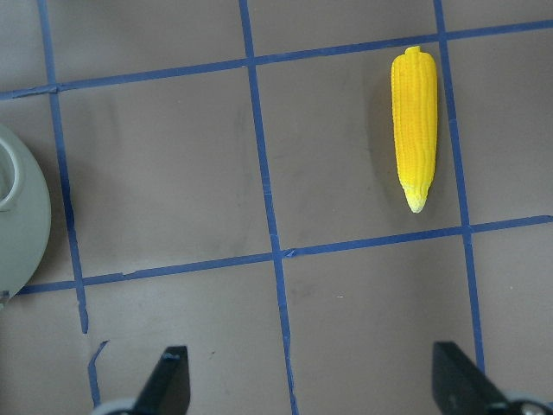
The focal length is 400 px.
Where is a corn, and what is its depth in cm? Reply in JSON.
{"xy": [413, 68], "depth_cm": 44.4}
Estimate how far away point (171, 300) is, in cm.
49.3
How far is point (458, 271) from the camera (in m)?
0.497
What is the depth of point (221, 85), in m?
0.485
